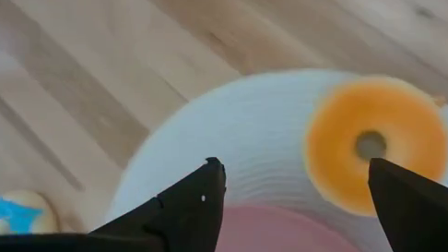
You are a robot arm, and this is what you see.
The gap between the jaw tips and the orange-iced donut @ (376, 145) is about 8 centimeters.
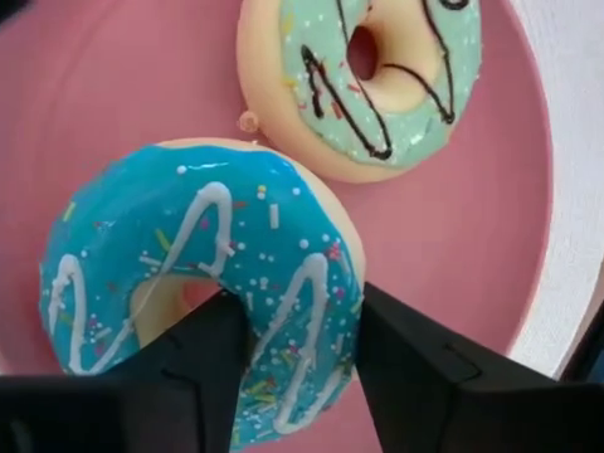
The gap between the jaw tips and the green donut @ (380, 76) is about 8 centimeters.
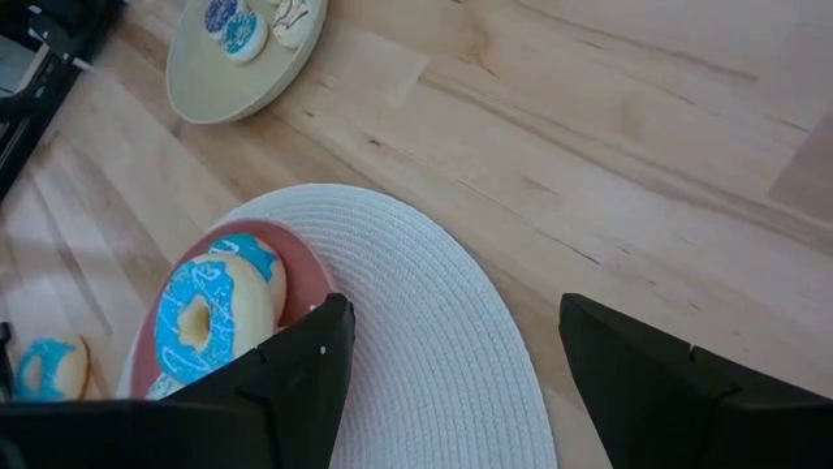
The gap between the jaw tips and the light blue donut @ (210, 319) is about 18 centimeters.
